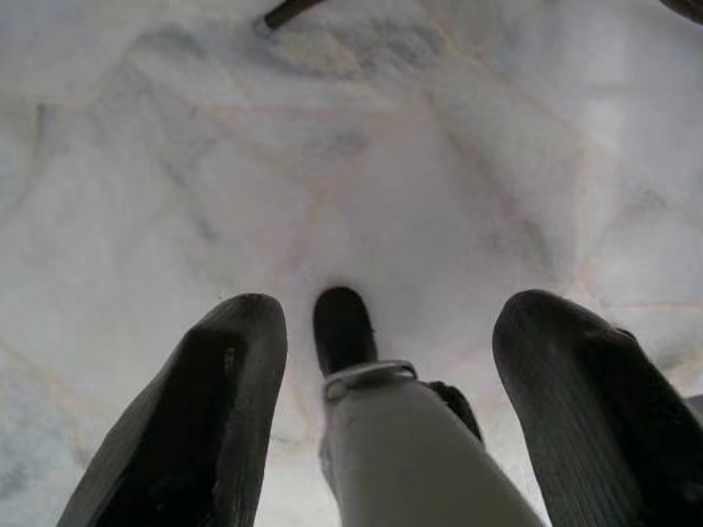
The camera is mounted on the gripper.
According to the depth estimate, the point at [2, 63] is 28.0 inches from the camera.
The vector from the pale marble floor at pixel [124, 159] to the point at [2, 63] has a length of 8.3 inches.
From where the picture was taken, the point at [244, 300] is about 3.9 inches away.
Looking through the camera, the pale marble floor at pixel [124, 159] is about 27.3 inches away.
